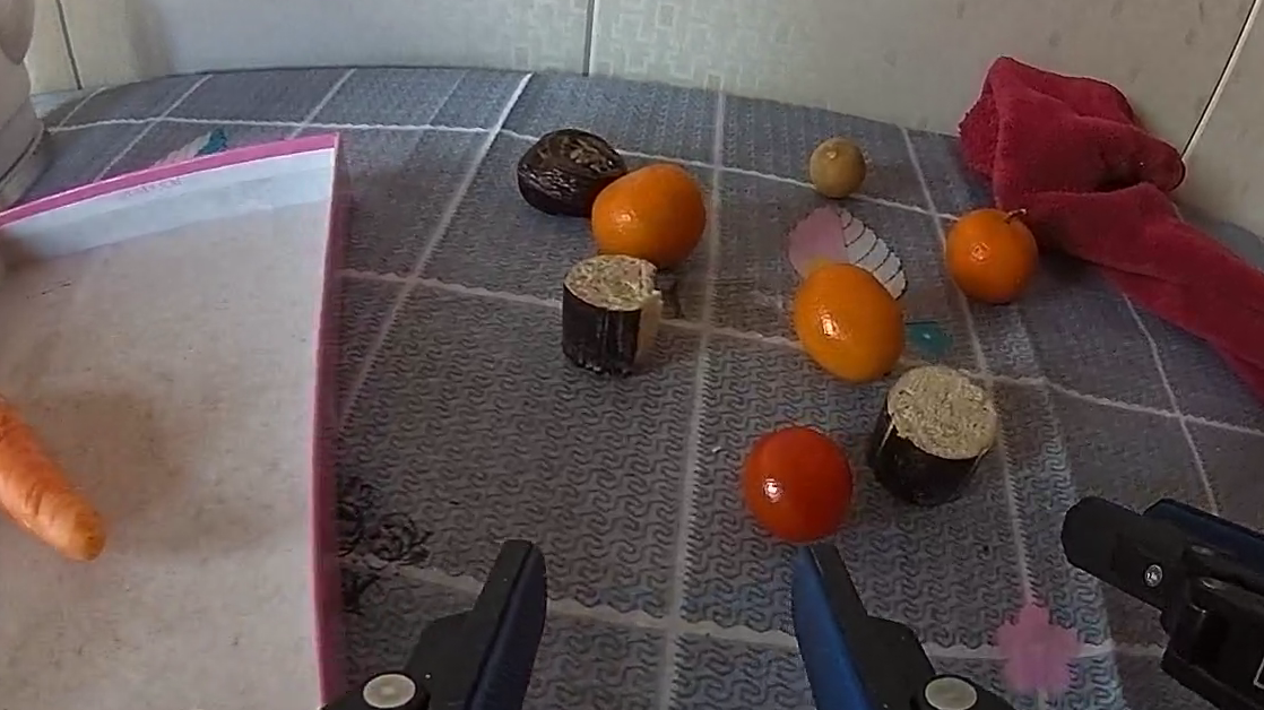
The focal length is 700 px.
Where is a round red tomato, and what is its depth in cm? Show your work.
Pixel: (794, 473)
Edge pixels: (741, 484), (851, 484)
Apparent size = 851 - 741 = 110 px
Physical size ≈ 2.9 cm
Distance = focal length · physical size / apparent size = 700 · 2.9 / 110 = 18.5 cm
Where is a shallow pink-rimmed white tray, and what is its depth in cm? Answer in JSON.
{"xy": [153, 314], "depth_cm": 20.3}
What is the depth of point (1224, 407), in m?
0.24
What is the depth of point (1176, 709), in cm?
15.2
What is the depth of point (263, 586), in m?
0.15
